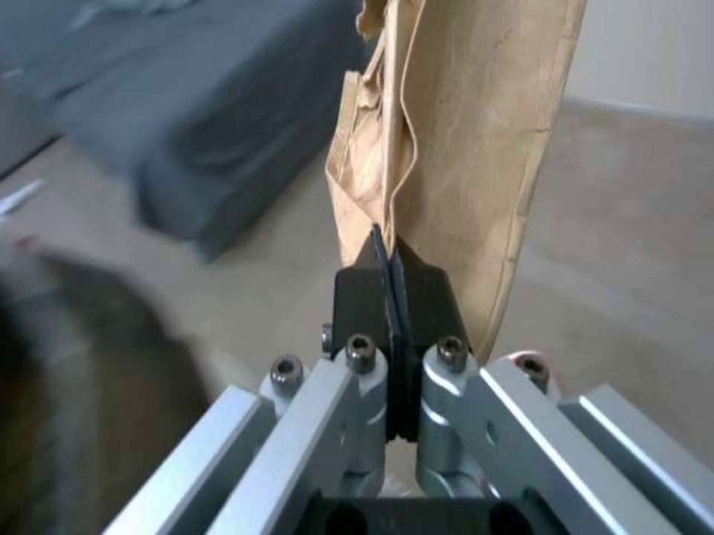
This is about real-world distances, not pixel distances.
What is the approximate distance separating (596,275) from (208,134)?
2.541 ft

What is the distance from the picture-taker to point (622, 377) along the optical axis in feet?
1.78

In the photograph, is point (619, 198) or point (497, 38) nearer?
point (497, 38)

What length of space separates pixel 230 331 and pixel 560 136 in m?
0.84

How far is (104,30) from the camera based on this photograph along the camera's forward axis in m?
1.28

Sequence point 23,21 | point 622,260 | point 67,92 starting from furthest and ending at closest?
point 23,21 → point 67,92 → point 622,260

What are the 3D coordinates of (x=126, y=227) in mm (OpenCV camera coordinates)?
(-724, -99, 1118)

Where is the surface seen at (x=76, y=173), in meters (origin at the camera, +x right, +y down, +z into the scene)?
(-1.120, -0.286, 1.424)

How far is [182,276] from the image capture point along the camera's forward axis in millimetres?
927

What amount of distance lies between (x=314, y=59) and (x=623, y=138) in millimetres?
728

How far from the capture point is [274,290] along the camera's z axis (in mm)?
823

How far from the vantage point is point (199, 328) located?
0.82 meters

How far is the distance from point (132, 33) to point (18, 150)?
94.8 centimetres

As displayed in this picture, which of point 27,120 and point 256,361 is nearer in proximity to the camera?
point 256,361

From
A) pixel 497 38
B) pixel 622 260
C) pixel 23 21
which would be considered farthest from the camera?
pixel 23 21

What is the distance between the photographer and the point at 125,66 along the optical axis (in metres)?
0.96

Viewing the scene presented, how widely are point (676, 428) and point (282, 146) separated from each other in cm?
84.2

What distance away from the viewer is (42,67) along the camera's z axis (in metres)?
1.19

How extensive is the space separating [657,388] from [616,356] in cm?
5.6

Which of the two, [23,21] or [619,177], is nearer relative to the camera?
[619,177]

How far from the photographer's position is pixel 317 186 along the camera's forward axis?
0.99 metres

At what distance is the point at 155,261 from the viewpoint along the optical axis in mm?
989

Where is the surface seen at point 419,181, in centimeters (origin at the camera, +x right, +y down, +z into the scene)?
(2.5, -2.7, 15.1)
